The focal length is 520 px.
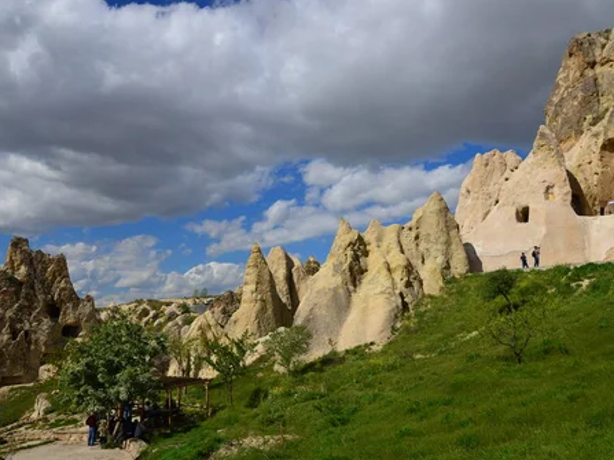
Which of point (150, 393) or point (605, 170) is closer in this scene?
point (150, 393)

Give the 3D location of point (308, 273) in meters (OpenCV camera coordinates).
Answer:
(0.16, 4.61, 54.85)

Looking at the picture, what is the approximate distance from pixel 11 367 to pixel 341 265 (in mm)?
31763

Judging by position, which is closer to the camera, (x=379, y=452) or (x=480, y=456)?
(x=480, y=456)

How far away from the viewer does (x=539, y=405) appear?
1336 centimetres

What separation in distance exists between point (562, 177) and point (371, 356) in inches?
968

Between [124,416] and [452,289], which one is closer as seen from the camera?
[124,416]

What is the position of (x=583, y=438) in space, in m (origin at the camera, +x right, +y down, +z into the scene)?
(5.26, 3.98, 9.92)

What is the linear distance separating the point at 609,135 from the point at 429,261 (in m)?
22.1

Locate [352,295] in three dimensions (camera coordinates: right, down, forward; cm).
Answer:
(331, 481, 3810)

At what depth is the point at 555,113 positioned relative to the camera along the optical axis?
190 ft

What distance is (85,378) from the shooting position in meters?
26.3

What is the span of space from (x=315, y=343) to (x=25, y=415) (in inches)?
906

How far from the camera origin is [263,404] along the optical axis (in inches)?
1034

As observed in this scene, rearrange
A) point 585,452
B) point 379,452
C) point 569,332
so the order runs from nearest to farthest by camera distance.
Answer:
point 585,452, point 379,452, point 569,332

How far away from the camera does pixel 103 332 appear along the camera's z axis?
2755 cm

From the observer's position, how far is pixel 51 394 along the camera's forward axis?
38.7 m

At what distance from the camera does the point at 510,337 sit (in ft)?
71.1

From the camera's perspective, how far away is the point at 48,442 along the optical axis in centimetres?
2796

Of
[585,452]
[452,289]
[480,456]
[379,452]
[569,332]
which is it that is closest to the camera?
[585,452]

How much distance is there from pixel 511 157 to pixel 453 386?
4895 cm

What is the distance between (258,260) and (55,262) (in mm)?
23982

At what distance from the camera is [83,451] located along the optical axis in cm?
2455
